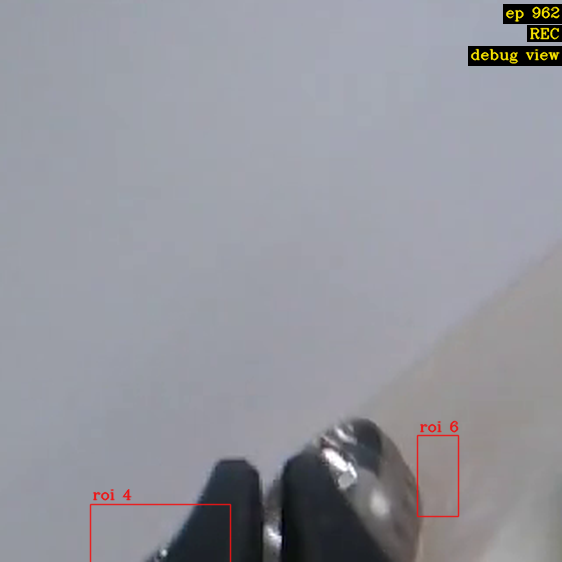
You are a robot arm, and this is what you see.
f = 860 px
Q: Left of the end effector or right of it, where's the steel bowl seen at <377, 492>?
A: right
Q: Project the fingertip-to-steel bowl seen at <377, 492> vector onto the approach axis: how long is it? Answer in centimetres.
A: roughly 33.6 cm
